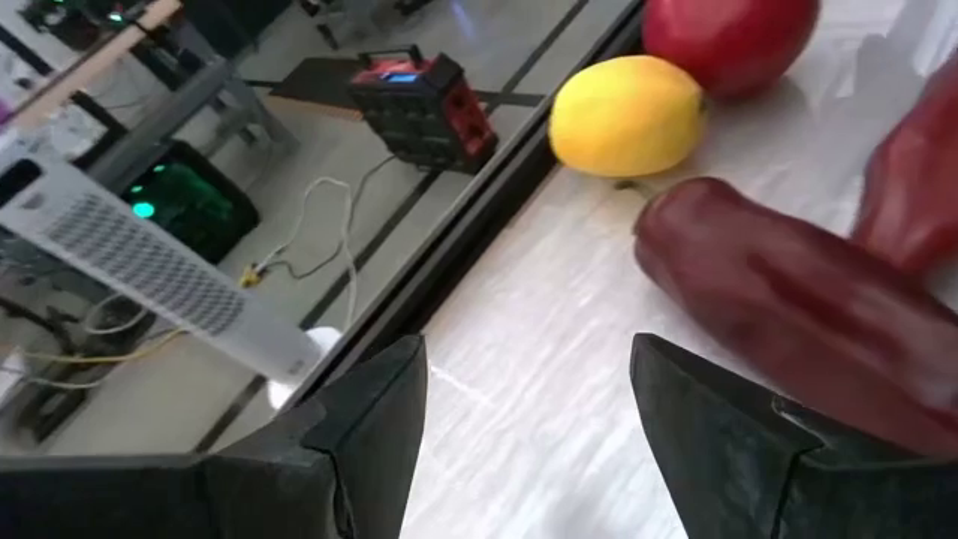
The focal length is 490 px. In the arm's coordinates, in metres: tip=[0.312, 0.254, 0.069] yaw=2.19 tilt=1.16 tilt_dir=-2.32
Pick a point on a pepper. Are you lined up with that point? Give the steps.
Pepper: at (830, 322)
Where the gripper would land, going straight down: (609, 473)
Offset right in the image ≈ 0.070 m
Offset up in the image ≈ 0.015 m
Image right, in the arm's axes = (cos(yaw), sin(yaw)) = (cos(2.19), sin(2.19)) = (-0.580, 0.814)
Image up, in the arm's axes = (-sin(yaw), cos(yaw)) = (-0.814, -0.580)
Move = offset right × image right + offset up × image up = 0.070 × (-0.580, 0.814) + 0.015 × (-0.814, -0.580) = (-0.053, 0.048) m
New position = tip + move = (0.312, 0.254) + (-0.053, 0.048) = (0.259, 0.302) m
Distance to move = √((-0.053)² + 0.048²) = 0.072 m
Lined up (within 0.02 m)? 0.072 ≥ 0.02, so no
